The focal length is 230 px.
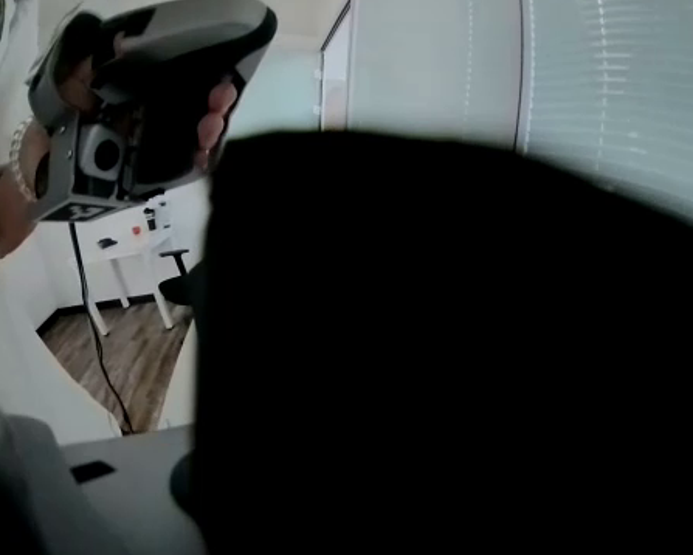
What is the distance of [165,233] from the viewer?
5.640 feet

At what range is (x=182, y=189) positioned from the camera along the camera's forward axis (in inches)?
67.53

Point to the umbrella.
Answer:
(506,410)

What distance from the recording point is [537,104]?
0.998 ft

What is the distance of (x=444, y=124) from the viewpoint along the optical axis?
1.837 feet

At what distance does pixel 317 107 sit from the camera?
191.5 cm

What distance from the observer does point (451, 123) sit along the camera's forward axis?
1.750 feet

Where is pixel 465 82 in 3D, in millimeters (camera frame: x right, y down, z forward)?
(282, -503, 453)

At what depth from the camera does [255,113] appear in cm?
181.8

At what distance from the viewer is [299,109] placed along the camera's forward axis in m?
1.890

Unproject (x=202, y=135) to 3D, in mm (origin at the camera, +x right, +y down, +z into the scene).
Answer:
(-89, -86, 123)
